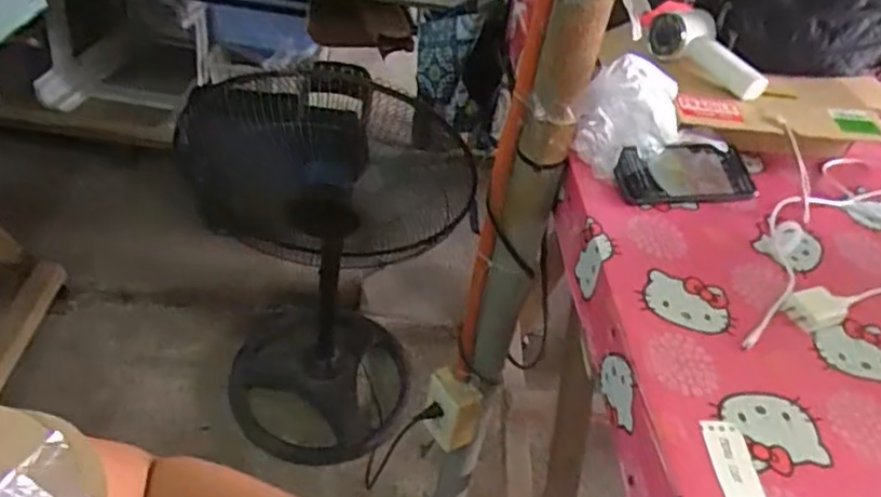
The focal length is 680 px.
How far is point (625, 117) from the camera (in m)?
0.729
